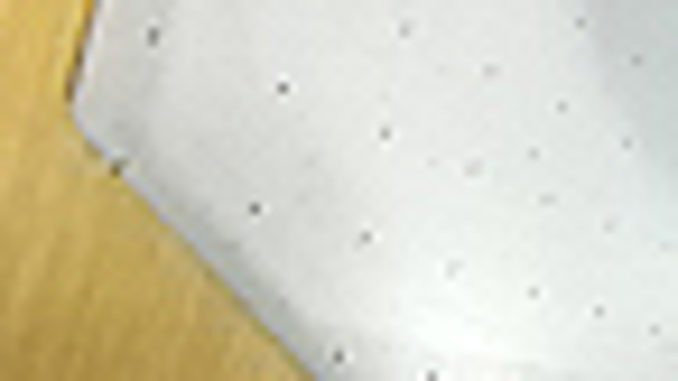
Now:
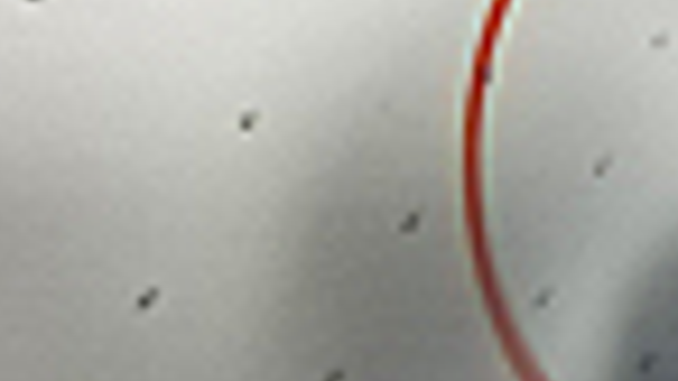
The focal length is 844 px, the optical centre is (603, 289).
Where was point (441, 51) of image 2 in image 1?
out of view
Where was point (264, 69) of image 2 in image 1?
out of view
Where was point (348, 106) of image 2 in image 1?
out of view
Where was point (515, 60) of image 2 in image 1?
out of view
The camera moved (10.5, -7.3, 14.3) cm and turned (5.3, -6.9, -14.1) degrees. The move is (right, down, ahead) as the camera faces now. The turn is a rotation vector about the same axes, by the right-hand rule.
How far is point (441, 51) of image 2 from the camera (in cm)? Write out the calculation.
In image 1: out of view, so can't triangulate
Depth ~ 12.4 cm
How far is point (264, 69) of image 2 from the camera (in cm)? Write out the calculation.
In image 1: out of view, so can't triangulate
Depth ~ 11.0 cm
